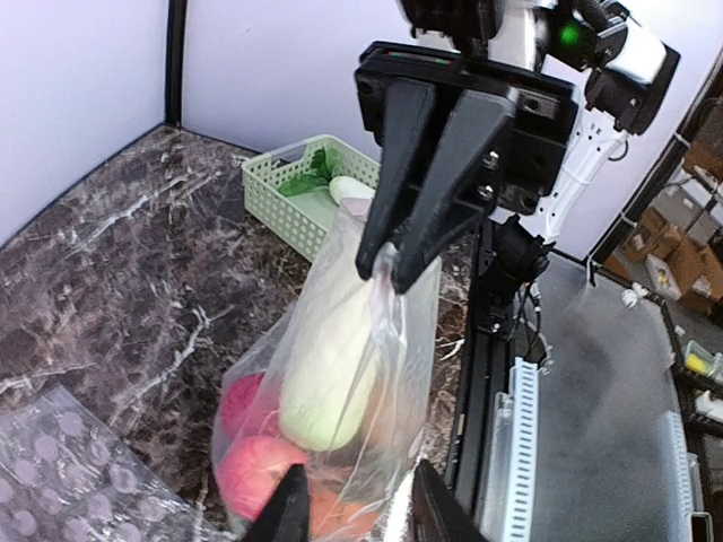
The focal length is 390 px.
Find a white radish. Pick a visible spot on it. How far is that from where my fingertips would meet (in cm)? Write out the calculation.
Where the fingertips would meet: at (361, 478), depth ~ 9.2 cm
White radish: at (345, 186), depth ~ 64.4 cm
Forward = object depth - fingertip depth = 64.4 - 9.2 = 55.2 cm
Right of the fingertips ~ -1.4 cm
Down from the fingertips ~ -19.9 cm
Distance = sqrt(forward**2 + right**2 + down**2) = sqrt(55.2**2 + (-1.4)**2 + (-19.9)**2) = 58.7 cm
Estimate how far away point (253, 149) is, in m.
0.773
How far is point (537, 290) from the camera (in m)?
0.625
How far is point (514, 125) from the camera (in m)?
0.146
